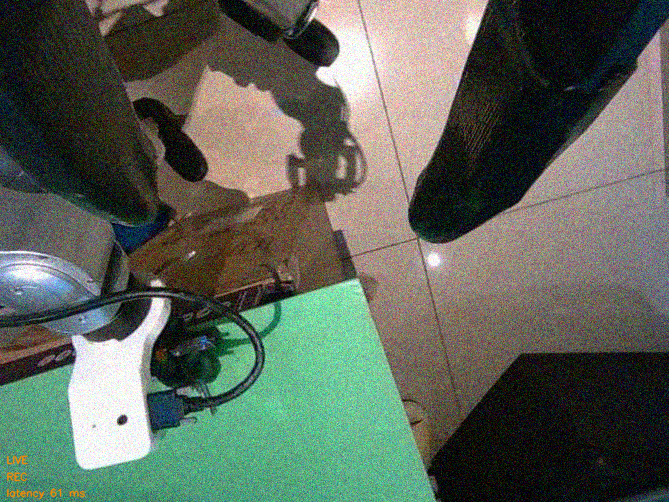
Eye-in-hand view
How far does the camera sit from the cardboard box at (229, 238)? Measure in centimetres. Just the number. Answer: 58
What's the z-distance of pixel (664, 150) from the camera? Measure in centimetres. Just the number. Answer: 81
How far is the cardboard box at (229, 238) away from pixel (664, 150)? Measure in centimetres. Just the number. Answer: 82
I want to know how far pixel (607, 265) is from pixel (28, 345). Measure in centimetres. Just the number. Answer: 98
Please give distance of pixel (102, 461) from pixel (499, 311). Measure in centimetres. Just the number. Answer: 83
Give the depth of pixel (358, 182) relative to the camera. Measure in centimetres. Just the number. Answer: 84
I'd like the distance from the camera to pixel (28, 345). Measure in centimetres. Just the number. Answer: 40
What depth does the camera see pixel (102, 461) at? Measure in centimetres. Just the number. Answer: 23
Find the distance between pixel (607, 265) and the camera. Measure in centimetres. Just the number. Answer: 87
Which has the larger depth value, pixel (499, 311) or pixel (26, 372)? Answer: pixel (499, 311)
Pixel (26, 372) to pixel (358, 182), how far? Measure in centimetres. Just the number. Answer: 62
